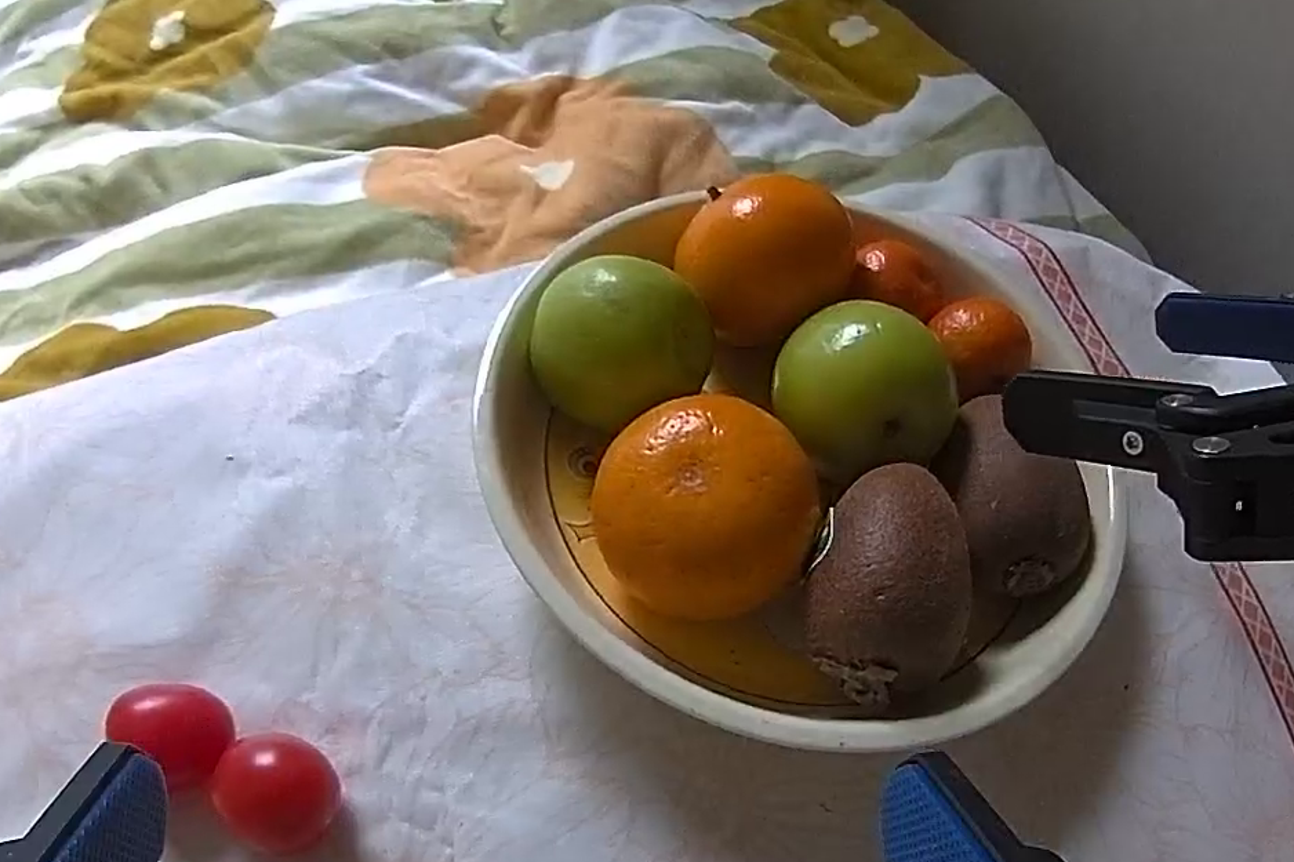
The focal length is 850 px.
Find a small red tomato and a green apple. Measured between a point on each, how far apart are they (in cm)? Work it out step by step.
Small red tomato: pixel (273, 786), depth ≈ 19.1 cm
Green apple: pixel (618, 331), depth ≈ 23.0 cm
Gap in the image plane ≈ 14.5 cm
Depth gap = 23.0 - 19.1 = 3.9 cm
Distance = √(gap in the image plane² + depth gap²) = √(14.5² + 3.9²) = 15.0 cm
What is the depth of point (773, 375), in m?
0.257
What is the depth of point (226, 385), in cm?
29.1
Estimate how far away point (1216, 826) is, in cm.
18.5
